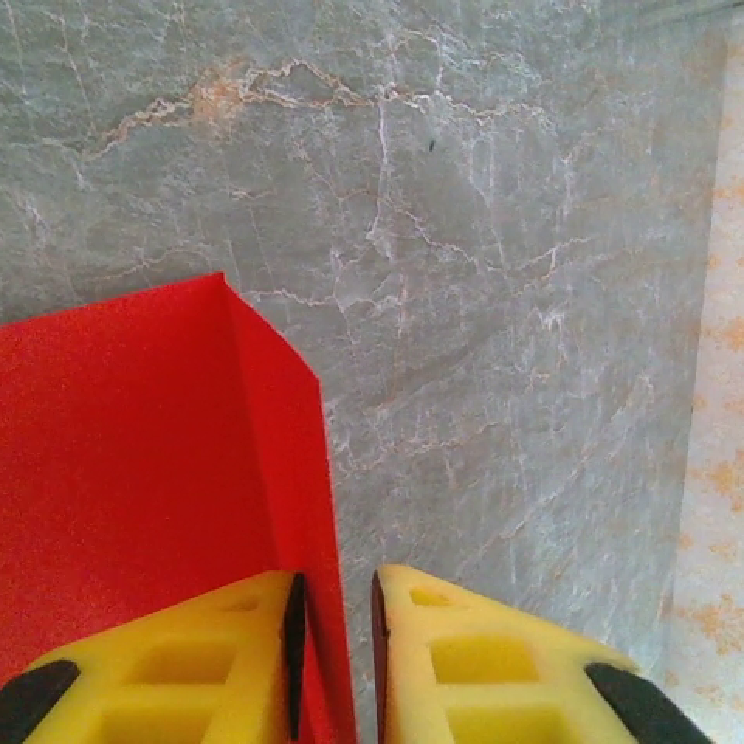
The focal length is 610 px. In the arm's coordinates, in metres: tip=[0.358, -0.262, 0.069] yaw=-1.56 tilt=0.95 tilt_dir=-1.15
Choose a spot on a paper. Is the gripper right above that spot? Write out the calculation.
Paper: at (76, 513)
Where the gripper would land: (155, 529)
Offset right in the picture ~ -0.016 m
Offset up in the picture ~ 0.007 m
Picture right, in the arm's axes = (cos(yaw), sin(yaw)) = (cos(-1.56), sin(-1.56)) = (0.011, -1.000)
Picture up, in the arm's axes = (-sin(yaw), cos(yaw)) = (1.000, 0.011)
Move = offset right * picture right + offset up * picture up = -0.016 * (0.011, -1.000) + 0.007 * (1.000, 0.011) = (0.007, 0.016) m
Target = tip + move = (0.358, -0.262) + (0.007, 0.016) = (0.365, -0.246) m
Distance to move = sqrt(0.007**2 + 0.016**2) = 0.017 m
Lined up (within 0.02 m)? 0.017 < 0.02, so yes
